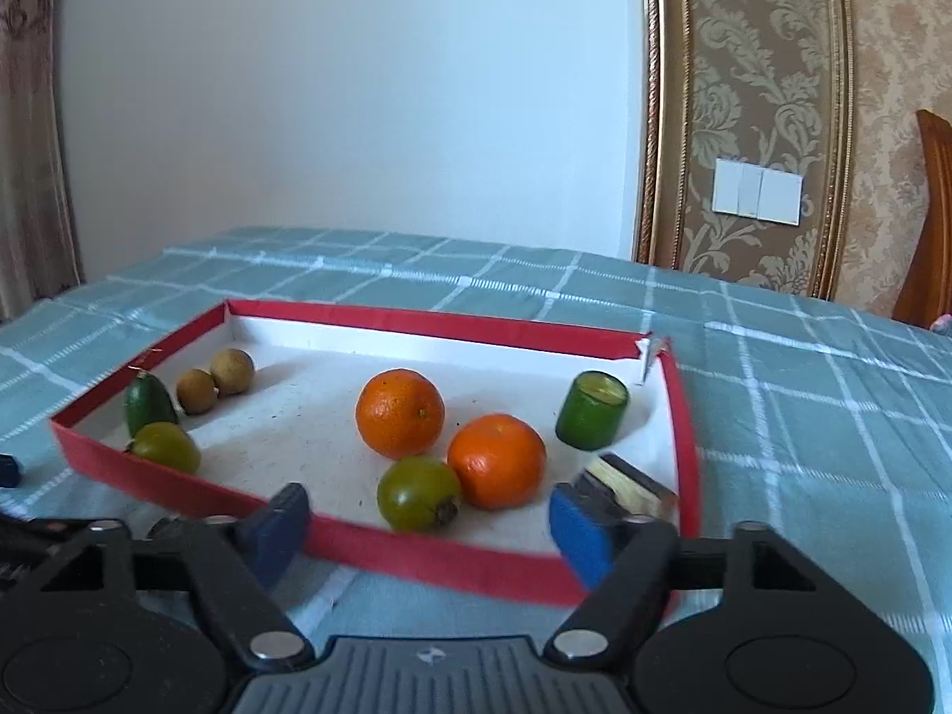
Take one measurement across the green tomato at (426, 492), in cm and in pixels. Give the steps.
Physical size ~ 3.4 cm
Opposite edges: (376, 497), (460, 490)
Size in pixels = sqrt((460 - 376)**2 + (497 - 490)**2) = 84 px
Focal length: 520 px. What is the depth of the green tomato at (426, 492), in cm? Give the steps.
Distance = focal length * physical size / size in pixels = 520 * 3.4 / 84 = 21.0 cm
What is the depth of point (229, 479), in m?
0.243
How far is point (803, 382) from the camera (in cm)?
32.5
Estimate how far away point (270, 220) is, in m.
0.952
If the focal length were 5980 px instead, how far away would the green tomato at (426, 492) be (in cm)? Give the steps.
Distance = focal length * physical size / size in pixels = 5980 * 3.4 / 84 = 242.0 cm
